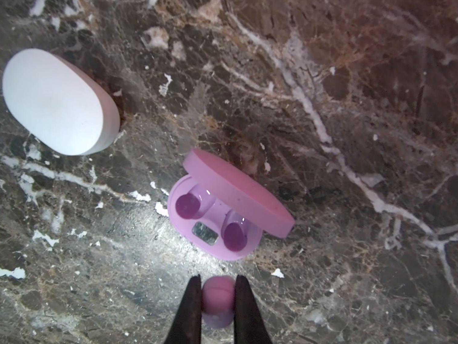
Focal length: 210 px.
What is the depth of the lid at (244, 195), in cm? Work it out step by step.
True size ≈ 5.6 cm
Opposite edges: (187, 156), (291, 227)
Size in pixels = √((291 − 187)² + (227 − 156)²) = 126 px
Distance = focal length × true size ÷ size in pixels = 210 × 5.6 ÷ 126 = 9.3 cm
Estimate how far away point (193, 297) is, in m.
0.077
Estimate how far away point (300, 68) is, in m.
0.123
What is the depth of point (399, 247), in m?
0.135
